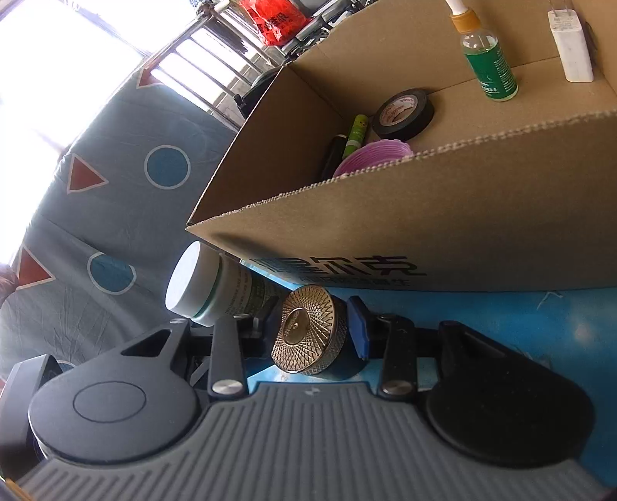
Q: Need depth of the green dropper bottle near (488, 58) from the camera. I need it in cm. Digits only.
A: 16.4
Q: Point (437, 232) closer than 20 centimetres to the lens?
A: Yep
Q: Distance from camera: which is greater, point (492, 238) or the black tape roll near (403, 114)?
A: black tape roll near (403, 114)
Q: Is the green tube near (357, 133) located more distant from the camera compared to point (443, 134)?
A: Yep
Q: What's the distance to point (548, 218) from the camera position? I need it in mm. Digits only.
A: 69
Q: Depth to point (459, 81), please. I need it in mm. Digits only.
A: 240
